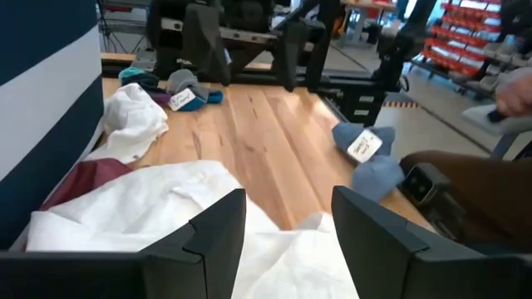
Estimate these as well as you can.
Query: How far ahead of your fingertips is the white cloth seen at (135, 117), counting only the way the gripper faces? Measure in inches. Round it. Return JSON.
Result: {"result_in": 11}
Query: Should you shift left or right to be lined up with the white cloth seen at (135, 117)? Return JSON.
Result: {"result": "left"}
